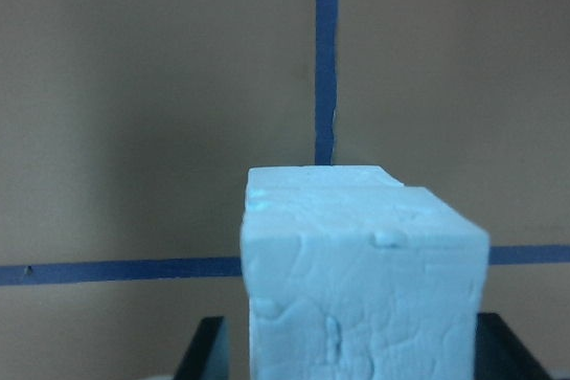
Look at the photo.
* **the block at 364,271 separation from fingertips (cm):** 4
